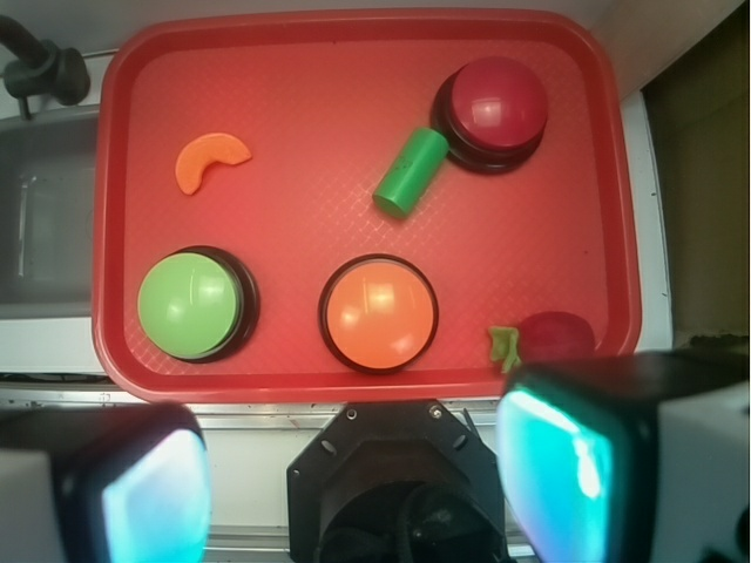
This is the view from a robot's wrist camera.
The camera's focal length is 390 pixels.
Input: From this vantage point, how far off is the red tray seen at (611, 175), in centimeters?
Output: The depth is 29.5 cm.
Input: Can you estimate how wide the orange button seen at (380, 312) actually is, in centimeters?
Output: I'd estimate 8.0 cm.
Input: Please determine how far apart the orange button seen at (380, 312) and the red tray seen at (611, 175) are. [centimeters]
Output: Just about 21.7 cm.
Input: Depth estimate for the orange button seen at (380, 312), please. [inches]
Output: Its depth is about 10.2 in.
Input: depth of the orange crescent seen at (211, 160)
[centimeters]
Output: It's about 29.8 cm away.
